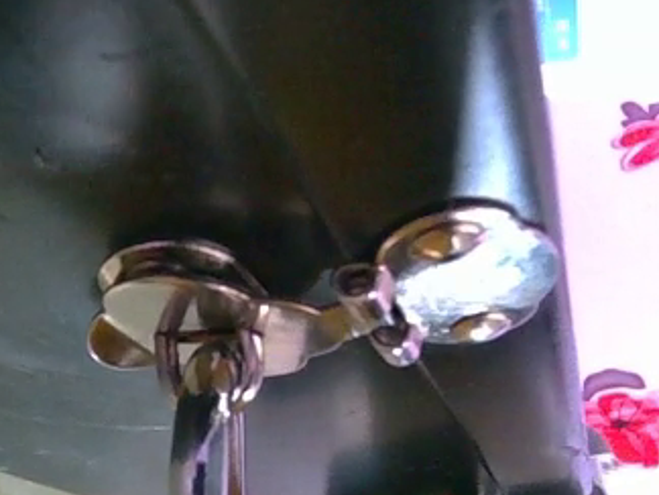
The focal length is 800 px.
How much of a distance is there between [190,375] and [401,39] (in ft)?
0.120

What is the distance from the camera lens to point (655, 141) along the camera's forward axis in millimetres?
809

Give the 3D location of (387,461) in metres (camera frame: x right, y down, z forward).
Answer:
(0.011, 0.040, 0.152)

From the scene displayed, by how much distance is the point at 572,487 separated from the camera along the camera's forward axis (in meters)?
0.166

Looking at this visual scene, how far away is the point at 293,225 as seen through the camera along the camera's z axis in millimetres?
68

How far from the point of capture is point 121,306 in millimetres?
75

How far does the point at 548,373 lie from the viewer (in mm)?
107

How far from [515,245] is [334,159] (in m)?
0.019

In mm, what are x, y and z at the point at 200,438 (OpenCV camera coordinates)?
(-11, 17, 69)

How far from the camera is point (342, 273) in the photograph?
7.3cm

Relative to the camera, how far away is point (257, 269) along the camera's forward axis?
7.5 cm

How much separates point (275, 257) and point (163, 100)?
0.022 m

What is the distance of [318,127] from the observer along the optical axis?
5.8 centimetres

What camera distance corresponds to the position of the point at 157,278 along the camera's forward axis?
7.0 centimetres

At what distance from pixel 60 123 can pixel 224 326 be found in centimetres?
2.6

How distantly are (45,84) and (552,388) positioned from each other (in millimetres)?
82

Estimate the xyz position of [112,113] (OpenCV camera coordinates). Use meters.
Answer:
(-0.016, -0.010, 0.057)

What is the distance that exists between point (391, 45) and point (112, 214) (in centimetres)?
2.9
